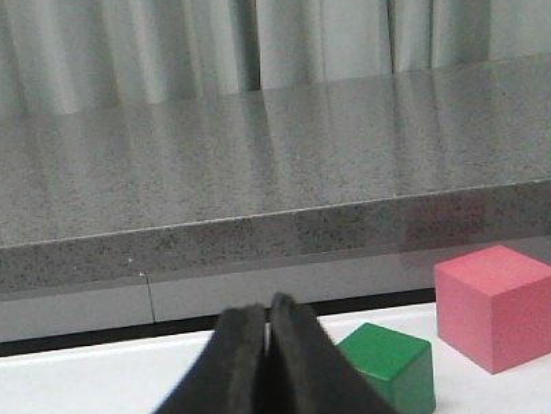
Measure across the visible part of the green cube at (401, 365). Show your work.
Real size: about 6.3 cm
Edges: (362, 325), (435, 399)
Size in the image = sqrt((435 - 362)^2 + (399 - 325)^2) = 104 px
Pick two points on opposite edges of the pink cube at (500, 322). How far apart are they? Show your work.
Real size: about 8.9 cm
Edges: (497, 247), (502, 370)
Size in the image = sqrt((502 - 497)^2 + (370 - 247)^2) = 123 px
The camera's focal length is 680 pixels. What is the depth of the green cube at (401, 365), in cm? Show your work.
Depth = focal length * real size / size in the image = 680 * 6.3 / 104 = 41.2 cm
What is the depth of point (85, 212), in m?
0.594
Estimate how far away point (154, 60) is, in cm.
113.0
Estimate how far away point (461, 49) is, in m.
1.160
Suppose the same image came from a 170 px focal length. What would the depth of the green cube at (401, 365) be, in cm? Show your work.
Depth = focal length * real size / size in the image = 170 * 6.3 / 104 = 10.3 cm
